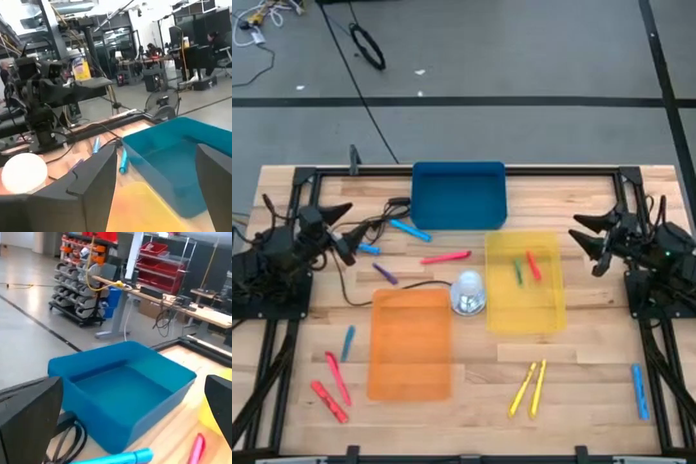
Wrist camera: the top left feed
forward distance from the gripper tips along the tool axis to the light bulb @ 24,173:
0.14 metres.
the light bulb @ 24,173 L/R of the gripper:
Left.
